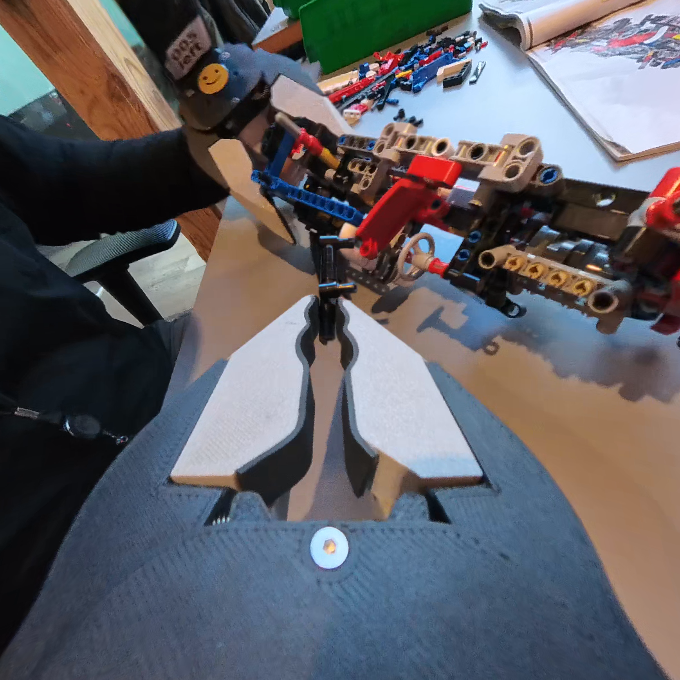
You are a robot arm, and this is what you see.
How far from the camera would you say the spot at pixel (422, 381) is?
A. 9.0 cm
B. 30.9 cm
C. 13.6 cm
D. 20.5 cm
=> A
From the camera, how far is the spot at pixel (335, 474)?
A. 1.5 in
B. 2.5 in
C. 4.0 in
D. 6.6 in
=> D
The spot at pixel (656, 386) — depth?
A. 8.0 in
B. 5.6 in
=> B
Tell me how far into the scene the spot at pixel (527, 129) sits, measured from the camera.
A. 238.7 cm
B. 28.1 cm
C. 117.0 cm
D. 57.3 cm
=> B
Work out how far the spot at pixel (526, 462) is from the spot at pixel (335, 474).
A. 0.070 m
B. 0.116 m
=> B
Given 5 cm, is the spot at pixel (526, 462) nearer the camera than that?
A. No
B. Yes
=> A
